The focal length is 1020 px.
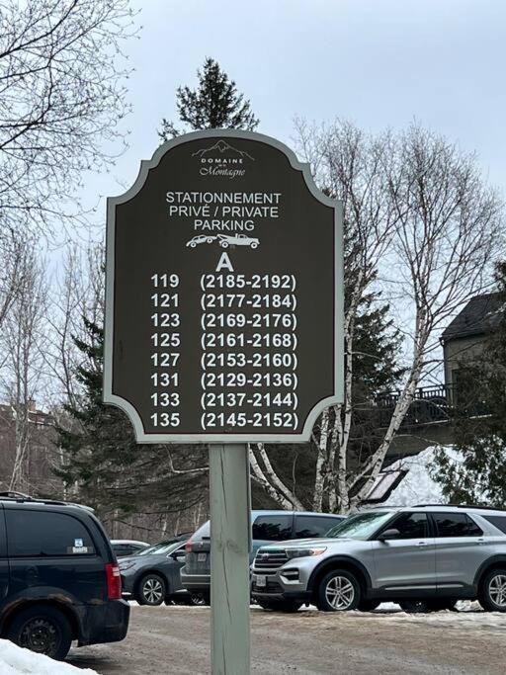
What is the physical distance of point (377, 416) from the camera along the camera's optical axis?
104 feet

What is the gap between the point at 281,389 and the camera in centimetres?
687

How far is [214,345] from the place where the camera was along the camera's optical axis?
22.6 feet

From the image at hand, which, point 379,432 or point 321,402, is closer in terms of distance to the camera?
point 321,402

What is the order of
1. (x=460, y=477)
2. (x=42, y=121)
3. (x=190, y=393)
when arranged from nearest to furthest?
(x=190, y=393)
(x=42, y=121)
(x=460, y=477)

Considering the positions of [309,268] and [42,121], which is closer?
[309,268]

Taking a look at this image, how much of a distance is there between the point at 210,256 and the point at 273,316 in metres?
0.61

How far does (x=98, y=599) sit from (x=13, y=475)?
37.4m

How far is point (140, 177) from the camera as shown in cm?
715

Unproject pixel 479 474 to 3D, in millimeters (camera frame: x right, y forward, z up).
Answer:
(5492, 24719, -3326)

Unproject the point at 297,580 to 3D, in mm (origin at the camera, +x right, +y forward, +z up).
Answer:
(676, 15352, -3656)

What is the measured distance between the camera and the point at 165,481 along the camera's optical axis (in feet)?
124

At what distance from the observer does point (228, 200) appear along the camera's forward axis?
7.11 m

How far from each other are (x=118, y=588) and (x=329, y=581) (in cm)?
551

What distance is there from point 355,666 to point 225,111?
2966 centimetres

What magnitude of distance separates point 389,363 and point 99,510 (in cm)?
1358

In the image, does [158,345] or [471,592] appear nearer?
[158,345]

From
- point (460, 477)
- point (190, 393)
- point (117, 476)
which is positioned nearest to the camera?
point (190, 393)

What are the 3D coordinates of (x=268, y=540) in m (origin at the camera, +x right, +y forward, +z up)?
(0.28, 18.75, -3.72)

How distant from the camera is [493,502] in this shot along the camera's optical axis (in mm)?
24031

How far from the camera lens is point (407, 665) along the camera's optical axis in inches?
432

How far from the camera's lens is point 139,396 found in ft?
22.4

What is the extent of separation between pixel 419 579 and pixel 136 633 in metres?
4.64
